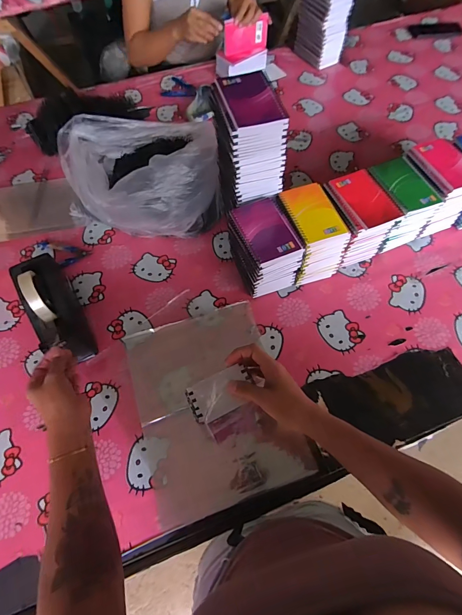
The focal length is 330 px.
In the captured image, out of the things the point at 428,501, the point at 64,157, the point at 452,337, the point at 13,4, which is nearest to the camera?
the point at 428,501

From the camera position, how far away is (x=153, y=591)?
1195mm

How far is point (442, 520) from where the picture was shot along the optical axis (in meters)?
0.362

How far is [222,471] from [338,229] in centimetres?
46.0

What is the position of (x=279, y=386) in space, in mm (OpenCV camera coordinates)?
(63, 102, 425)

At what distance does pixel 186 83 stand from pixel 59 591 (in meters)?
1.227

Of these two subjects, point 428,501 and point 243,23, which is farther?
point 243,23

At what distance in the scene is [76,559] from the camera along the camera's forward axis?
0.349 m

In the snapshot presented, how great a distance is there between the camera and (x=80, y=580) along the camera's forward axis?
0.336m

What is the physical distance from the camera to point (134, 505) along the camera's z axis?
1.684 ft

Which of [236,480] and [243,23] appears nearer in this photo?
[236,480]

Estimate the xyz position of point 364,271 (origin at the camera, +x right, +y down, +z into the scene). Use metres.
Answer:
(0.285, -0.078, 0.705)

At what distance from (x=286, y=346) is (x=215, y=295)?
0.583ft

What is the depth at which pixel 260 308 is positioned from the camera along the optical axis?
2.177 feet

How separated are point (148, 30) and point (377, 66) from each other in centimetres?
74.5

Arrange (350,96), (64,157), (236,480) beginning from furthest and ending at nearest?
(350,96) → (64,157) → (236,480)

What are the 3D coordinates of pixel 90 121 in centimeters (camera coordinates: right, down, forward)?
(-32.2, -42.5, 75.3)

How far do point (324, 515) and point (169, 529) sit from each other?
0.320 metres

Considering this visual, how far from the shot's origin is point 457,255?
28.65 inches

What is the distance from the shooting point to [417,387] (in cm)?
58.5

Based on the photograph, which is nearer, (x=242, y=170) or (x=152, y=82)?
(x=242, y=170)

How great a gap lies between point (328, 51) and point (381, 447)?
46.36 inches

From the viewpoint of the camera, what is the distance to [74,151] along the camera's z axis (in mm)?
757
